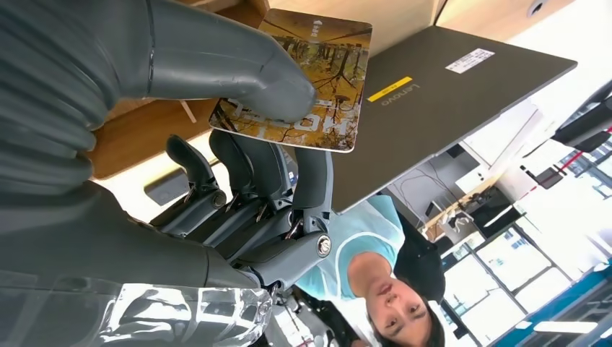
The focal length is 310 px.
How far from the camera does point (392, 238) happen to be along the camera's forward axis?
96.9 cm

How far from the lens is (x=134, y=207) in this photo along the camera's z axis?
506 millimetres

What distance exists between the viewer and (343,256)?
96.1 centimetres

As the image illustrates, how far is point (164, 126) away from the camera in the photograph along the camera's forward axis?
0.295 m

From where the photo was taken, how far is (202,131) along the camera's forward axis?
0.285m
